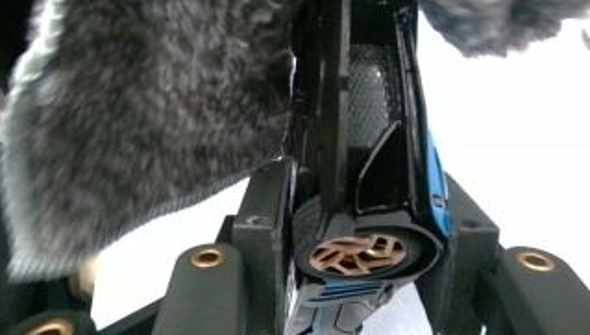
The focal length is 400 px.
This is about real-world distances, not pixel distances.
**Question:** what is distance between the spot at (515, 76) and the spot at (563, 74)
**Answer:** 3.1 cm.

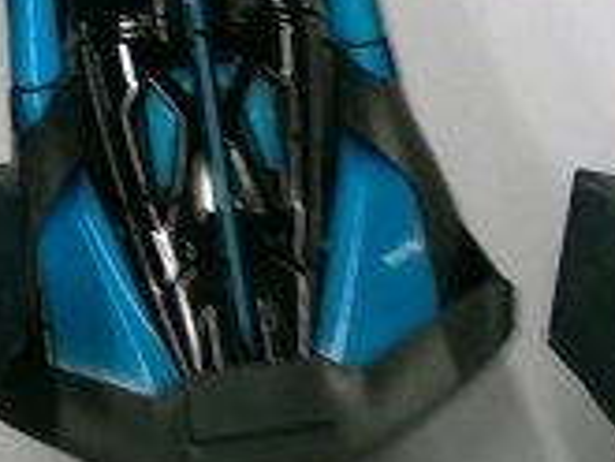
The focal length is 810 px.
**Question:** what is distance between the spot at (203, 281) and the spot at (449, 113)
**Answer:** 6.5 cm.

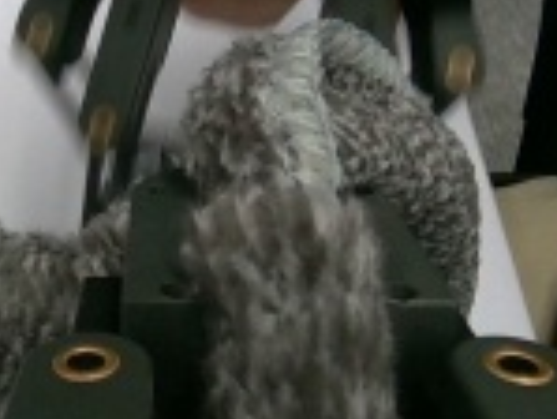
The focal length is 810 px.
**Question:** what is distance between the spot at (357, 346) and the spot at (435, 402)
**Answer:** 1.0 cm.

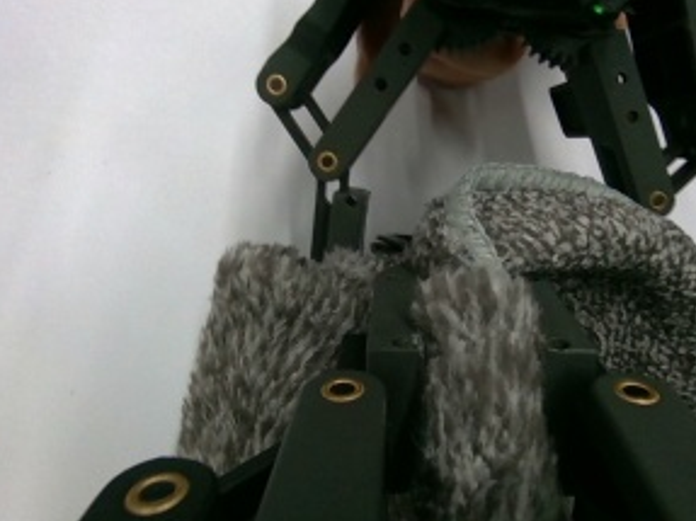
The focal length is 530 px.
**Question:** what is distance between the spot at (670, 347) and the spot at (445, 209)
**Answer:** 4.8 cm.

